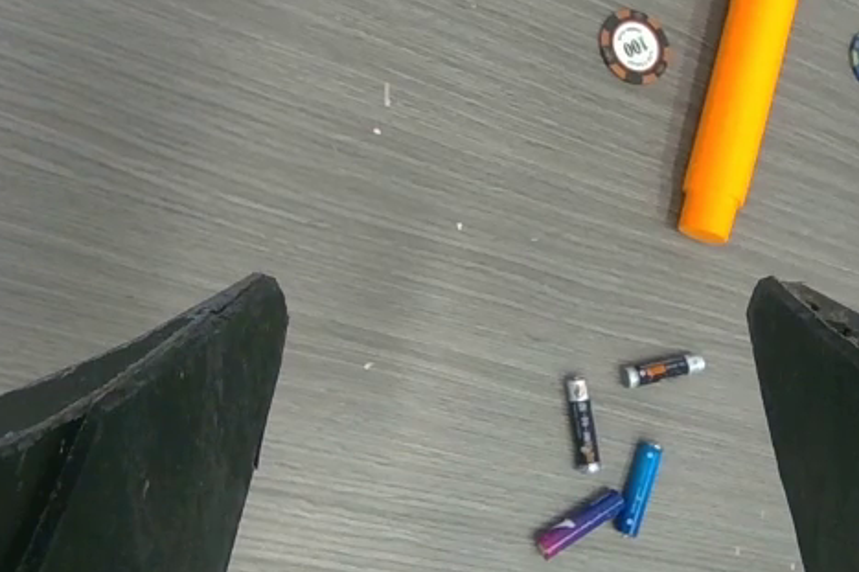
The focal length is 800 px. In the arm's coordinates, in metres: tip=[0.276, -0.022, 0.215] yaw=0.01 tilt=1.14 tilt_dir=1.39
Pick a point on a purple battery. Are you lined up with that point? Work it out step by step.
Purple battery: at (595, 512)
Where the gripper would land if lowered straight down: (345, 340)
Offset right in the picture: about 0.113 m
Offset up in the picture: about -0.073 m
Picture right, in the arm's axes = (cos(yaw), sin(yaw)) = (cos(0.01), sin(0.01)) = (1.000, 0.010)
Picture up, in the arm's axes = (-sin(yaw), cos(yaw)) = (-0.010, 1.000)
Move = offset right * picture right + offset up * picture up = 0.113 * (1.000, 0.010) + (-0.073) * (-0.010, 1.000) = (0.114, -0.072) m
Target = tip + move = (0.276, -0.022) + (0.114, -0.072) = (0.390, -0.094) m
Length of the move = sqrt(0.114^2 + (-0.072)^2) = 0.135 m
Lined up (within 0.02 m)? 0.135 >= 0.02, so no
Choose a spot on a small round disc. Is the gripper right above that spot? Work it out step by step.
Small round disc: at (633, 43)
Where the gripper would land if lowered straight down: (345, 340)
Offset right in the picture: about 0.137 m
Offset up in the picture: about 0.154 m
Picture right, in the arm's axes = (cos(yaw), sin(yaw)) = (cos(0.01), sin(0.01)) = (1.000, 0.010)
Picture up, in the arm's axes = (-sin(yaw), cos(yaw)) = (-0.010, 1.000)
Move = offset right * picture right + offset up * picture up = 0.137 * (1.000, 0.010) + 0.154 * (-0.010, 1.000) = (0.135, 0.155) m
Target = tip + move = (0.276, -0.022) + (0.135, 0.155) = (0.411, 0.133) m
Length of the move = sqrt(0.135^2 + 0.155^2) = 0.206 m
Lined up (within 0.02 m)? 0.206 >= 0.02, so no
